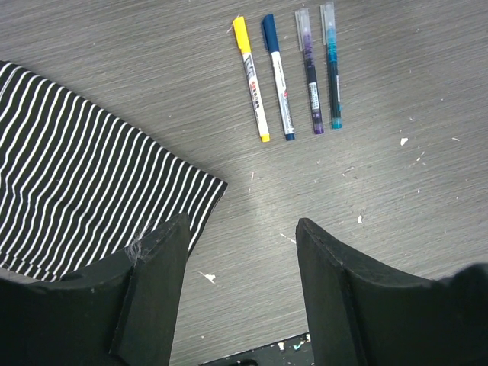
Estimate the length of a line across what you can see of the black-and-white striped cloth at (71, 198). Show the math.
Actual span ≈ 20.4 cm
Edge pixels: (29, 276), (117, 117)
Apparent span = √((117 − 29)² + (276 − 117)²) = 182 px
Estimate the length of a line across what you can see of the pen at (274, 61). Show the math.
Actual span ≈ 13.9 cm
Edge pixels: (266, 15), (289, 139)
Apparent span = √((289 − 266)² + (139 − 15)²) = 126 px
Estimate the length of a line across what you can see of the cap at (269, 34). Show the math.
Actual span ≈ 4.0 cm
Edge pixels: (266, 15), (272, 51)
Apparent span = √((272 − 266)² + (51 − 15)²) = 36 px
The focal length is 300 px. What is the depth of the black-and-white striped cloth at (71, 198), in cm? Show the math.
Depth = focal length × actual span / apparent span = 300 × 20.4 / 182 = 33.6 cm
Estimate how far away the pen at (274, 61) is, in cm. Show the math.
Depth = focal length × actual span / apparent span = 300 × 13.9 / 126 = 33.1 cm
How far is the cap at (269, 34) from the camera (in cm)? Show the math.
Depth = focal length × actual span / apparent span = 300 × 4.0 / 36 = 33.3 cm
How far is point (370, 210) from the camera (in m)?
0.35
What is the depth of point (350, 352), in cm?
7.2
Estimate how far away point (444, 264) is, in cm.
36.2
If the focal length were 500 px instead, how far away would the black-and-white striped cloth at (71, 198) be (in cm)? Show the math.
Depth = focal length × actual span / apparent span = 500 × 20.4 / 182 = 56.0 cm
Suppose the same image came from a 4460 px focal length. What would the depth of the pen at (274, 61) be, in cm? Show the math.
Depth = focal length × actual span / apparent span = 4460 × 13.9 / 126 = 492.0 cm
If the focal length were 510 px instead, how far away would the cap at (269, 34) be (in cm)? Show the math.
Depth = focal length × actual span / apparent span = 510 × 4.0 / 36 = 56.7 cm
